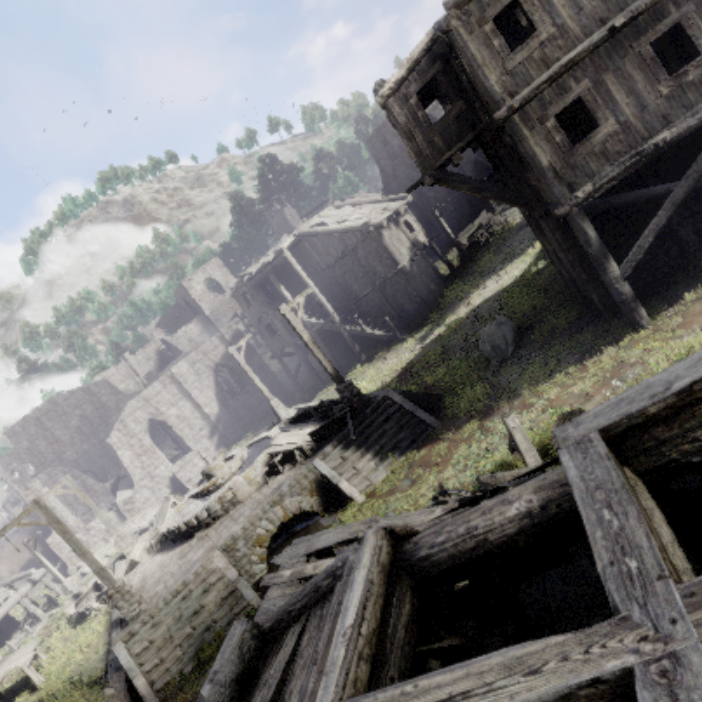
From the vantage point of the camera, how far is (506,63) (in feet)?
46.8

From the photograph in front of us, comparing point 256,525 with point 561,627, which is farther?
point 256,525

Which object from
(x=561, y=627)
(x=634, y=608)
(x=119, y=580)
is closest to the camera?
(x=634, y=608)

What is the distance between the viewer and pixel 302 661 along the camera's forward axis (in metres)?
5.37

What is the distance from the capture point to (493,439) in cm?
1495

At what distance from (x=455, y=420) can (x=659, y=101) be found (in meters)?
9.90

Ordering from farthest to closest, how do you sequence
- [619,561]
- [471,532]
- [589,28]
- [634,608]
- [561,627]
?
[589,28] > [561,627] > [471,532] > [619,561] > [634,608]

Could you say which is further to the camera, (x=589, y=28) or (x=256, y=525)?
(x=256, y=525)

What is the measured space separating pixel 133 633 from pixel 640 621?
16.3 m

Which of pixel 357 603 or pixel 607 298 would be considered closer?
pixel 357 603

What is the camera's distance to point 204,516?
20005mm

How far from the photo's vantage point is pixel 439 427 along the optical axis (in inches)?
726

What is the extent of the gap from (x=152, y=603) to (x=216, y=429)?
87.8ft

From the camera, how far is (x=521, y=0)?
14.0 m

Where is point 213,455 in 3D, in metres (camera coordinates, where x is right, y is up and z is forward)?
(-10.82, -8.30, 42.64)

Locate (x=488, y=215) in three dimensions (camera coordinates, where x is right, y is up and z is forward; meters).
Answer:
(9.82, 9.61, 41.51)

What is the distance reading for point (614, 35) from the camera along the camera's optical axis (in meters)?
13.8

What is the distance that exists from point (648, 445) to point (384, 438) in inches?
554

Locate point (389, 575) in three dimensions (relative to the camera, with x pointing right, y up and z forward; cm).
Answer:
(39, -233, 562)

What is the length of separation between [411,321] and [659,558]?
109 ft

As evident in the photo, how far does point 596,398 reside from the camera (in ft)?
44.6

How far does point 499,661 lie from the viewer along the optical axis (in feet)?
11.3

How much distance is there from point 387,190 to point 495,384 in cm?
3455
